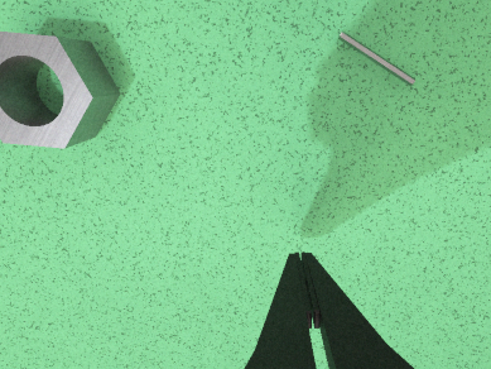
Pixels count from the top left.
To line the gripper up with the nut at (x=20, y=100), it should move 10.7 centimeters to the left and 6.4 centimeters up.
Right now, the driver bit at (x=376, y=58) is 8.5 centimeters from the gripper tips.
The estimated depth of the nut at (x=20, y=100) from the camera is 12.3 centimeters.
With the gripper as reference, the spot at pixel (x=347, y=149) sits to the right.
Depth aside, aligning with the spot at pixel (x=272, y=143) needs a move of 1.2 centimeters to the left and 4.7 centimeters up.
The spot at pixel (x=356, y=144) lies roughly 5.3 centimeters from the fingertips.
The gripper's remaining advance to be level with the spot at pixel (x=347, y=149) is 0.6 centimeters.
